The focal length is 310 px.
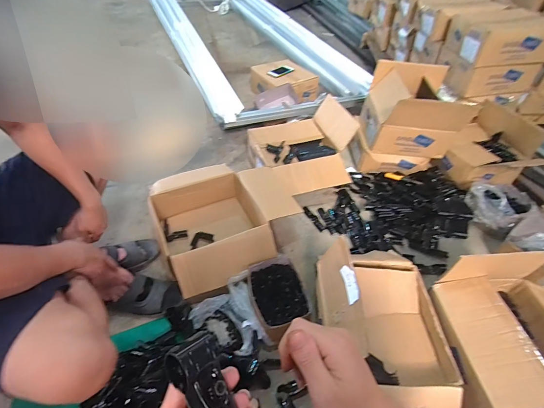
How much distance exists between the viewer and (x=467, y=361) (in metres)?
0.706

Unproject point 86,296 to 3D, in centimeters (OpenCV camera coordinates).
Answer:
(-37.6, 18.8, 62.9)

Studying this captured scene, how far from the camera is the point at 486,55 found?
120.3 cm

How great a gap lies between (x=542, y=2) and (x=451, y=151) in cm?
83.1

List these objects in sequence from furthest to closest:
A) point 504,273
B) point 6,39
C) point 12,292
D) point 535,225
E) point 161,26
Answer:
point 161,26 > point 535,225 > point 504,273 > point 12,292 > point 6,39

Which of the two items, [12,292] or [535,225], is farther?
[535,225]

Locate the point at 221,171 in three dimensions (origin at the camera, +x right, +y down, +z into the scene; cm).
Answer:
(-18.8, -12.1, 115.1)

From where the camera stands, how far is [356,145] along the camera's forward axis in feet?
4.491

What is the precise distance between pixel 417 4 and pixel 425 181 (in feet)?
3.188

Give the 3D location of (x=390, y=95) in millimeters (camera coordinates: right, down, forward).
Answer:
(431, -394, 1116)

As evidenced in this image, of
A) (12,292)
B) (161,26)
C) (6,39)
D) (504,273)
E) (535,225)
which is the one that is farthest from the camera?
(161,26)

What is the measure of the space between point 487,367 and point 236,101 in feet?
3.968

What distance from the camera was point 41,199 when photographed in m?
0.781

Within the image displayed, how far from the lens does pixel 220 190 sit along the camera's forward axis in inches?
44.30

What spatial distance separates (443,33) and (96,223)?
5.221ft

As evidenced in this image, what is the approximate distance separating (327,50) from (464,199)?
127.8 cm

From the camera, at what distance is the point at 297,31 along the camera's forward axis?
2183mm

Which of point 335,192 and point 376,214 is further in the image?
point 335,192

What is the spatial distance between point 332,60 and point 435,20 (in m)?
0.639

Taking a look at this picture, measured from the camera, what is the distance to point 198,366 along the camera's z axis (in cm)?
23.4

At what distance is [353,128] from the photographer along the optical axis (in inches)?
49.19

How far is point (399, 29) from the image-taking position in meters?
1.732
